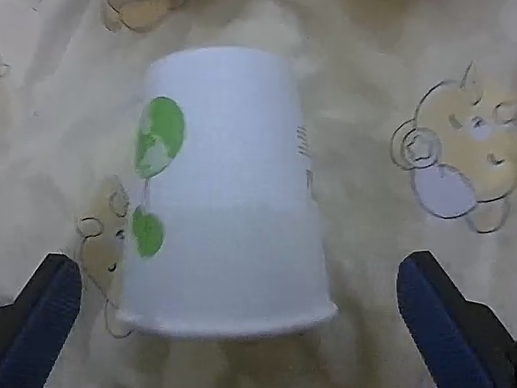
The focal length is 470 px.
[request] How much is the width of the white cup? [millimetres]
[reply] Somewhere near 54 mm.
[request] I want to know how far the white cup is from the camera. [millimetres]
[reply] Looks like 123 mm.
